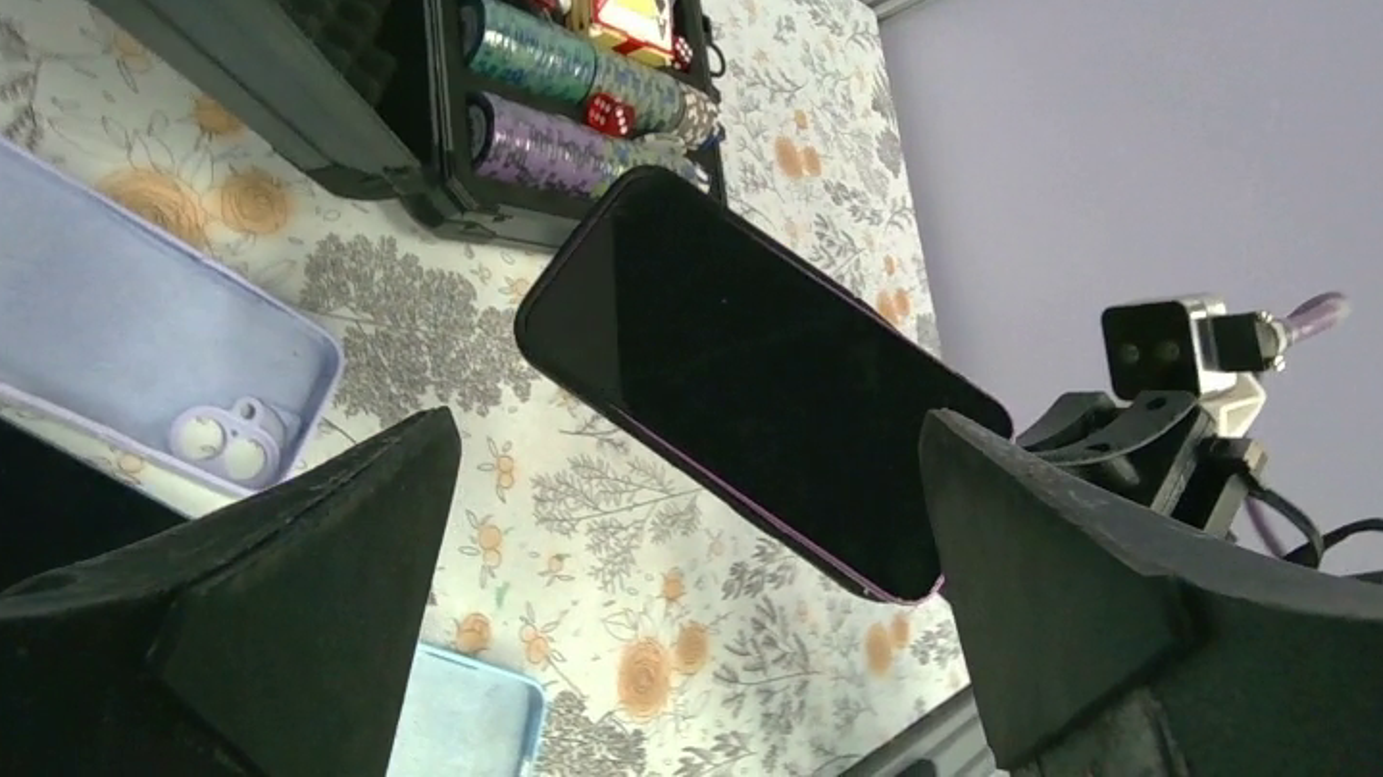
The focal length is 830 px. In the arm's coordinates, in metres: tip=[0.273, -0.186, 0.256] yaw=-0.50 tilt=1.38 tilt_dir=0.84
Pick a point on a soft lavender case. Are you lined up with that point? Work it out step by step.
Soft lavender case: at (56, 306)
Going straight down, the gripper lands at: (181, 547)
Gap right in the image ≈ -0.058 m
Gap up in the image ≈ 0.073 m
Image right, in the arm's axes = (cos(yaw), sin(yaw)) = (cos(-0.50), sin(-0.50)) = (0.878, -0.479)
Image up, in the arm's axes = (-sin(yaw), cos(yaw)) = (0.479, 0.878)
Move = gap right × image right + gap up × image up = -0.058 × (0.878, -0.479) + 0.073 × (0.479, 0.878) = (-0.016, 0.092) m
Target = tip + move = (0.273, -0.186) + (-0.016, 0.092) = (0.257, -0.094) m
Length of the move = √((-0.016)² + 0.092²) = 0.093 m
Lined up (within 0.02 m)? 0.093 ≥ 0.02, so no
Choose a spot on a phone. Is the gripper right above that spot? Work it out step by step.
Phone: at (679, 324)
Going straight down, the gripper lands at: (181, 547)
Gap right in the image ≈ 0.060 m
Gap up in the image ≈ 0.055 m
Image right, in the arm's axes = (cos(yaw), sin(yaw)) = (cos(-0.50), sin(-0.50)) = (0.878, -0.479)
Image up, in the arm's axes = (-sin(yaw), cos(yaw)) = (0.479, 0.878)
Move = gap right × image right + gap up × image up = 0.060 × (0.878, -0.479) + 0.055 × (0.479, 0.878) = (0.079, 0.020) m
Target = tip + move = (0.273, -0.186) + (0.079, 0.020) = (0.352, -0.166) m
Length of the move = √(0.079² + 0.020²) = 0.081 m
Lined up (within 0.02 m)? 0.081 ≥ 0.02, so no
